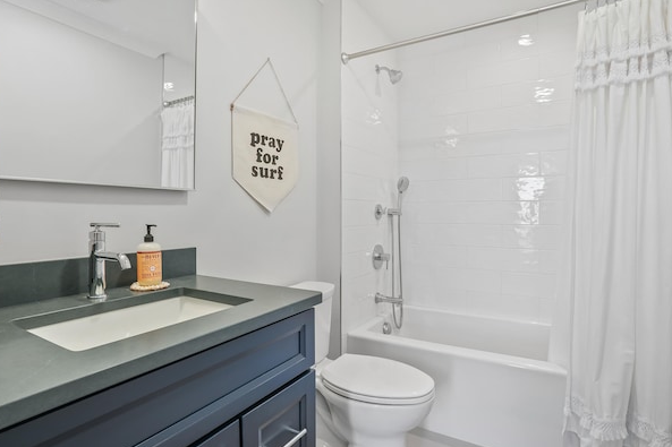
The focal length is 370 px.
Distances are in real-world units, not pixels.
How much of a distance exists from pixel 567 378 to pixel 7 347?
1.94 m

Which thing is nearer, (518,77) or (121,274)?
(121,274)

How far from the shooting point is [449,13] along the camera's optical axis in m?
2.44

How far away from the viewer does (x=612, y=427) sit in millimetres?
1495

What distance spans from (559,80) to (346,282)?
6.09ft

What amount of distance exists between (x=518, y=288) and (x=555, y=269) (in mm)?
252

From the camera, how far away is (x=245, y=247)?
1644 mm

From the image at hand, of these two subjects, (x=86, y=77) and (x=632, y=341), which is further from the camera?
(x=632, y=341)

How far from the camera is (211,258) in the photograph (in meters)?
1.47

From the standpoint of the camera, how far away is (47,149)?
986mm

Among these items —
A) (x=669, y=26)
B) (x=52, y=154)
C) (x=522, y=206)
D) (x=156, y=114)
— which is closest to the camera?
(x=52, y=154)

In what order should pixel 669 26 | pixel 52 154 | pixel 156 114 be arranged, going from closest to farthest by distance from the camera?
pixel 52 154, pixel 156 114, pixel 669 26

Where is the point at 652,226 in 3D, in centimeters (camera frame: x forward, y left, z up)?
(147, -124, -1)

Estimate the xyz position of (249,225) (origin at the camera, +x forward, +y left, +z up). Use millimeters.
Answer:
(1669, 394, -10)

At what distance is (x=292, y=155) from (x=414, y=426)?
138 cm

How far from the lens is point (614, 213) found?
5.12ft

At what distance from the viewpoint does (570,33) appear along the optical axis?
233cm

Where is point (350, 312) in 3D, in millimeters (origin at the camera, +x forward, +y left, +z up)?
(2212, -87, -537)

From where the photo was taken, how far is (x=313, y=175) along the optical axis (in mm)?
2127

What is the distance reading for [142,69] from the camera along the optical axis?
122 centimetres

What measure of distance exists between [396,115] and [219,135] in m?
1.69

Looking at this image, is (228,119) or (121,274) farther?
(228,119)

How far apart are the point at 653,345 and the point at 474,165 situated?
1.47 meters
